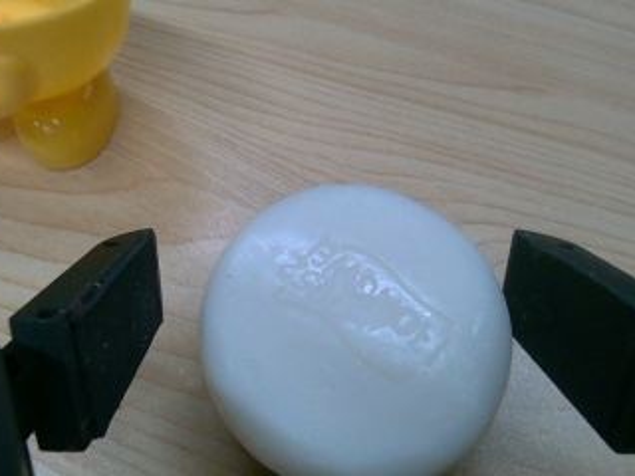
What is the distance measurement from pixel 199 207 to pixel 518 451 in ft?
0.368

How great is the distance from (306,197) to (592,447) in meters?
0.095

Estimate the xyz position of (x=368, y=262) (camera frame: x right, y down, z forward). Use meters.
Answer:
(0.010, 0.005, 0.090)

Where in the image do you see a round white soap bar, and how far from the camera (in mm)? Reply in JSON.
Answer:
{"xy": [356, 330], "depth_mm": 84}

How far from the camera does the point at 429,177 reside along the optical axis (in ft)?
0.486

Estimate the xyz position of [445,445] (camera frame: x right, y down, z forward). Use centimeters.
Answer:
(2.3, 3.7, 7.8)

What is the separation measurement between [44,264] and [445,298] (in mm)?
114

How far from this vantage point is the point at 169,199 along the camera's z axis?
5.45 inches

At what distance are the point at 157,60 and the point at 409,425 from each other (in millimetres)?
160

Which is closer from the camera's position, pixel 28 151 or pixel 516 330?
pixel 516 330

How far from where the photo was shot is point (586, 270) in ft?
0.249

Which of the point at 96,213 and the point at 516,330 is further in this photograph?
the point at 96,213

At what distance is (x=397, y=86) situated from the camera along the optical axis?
16.8cm

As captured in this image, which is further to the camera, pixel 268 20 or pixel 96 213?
pixel 268 20

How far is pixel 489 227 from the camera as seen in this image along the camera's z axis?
140 mm

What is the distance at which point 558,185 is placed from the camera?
15.0 cm

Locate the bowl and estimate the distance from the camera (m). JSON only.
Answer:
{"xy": [2, 60], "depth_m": 0.099}

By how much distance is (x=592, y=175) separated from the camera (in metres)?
0.152

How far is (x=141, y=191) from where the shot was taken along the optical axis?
0.139 metres
